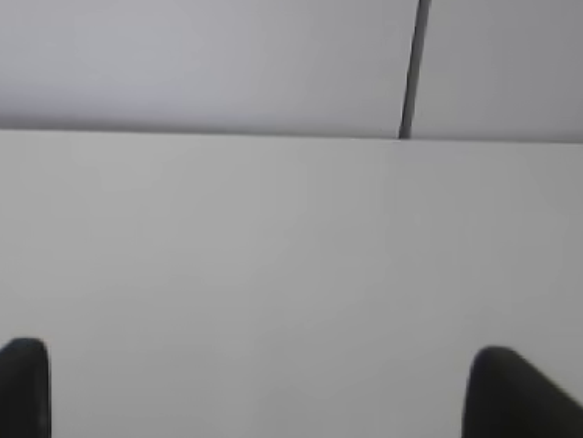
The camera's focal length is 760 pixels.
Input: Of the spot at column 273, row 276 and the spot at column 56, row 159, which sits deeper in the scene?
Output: the spot at column 56, row 159
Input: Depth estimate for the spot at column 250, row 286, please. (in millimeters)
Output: 439 mm
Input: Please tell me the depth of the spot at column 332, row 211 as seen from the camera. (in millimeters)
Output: 502 mm
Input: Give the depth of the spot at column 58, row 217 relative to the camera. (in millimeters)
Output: 486 mm
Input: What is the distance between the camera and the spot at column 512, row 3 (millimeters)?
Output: 521 mm
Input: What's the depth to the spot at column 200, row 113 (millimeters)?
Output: 575 mm
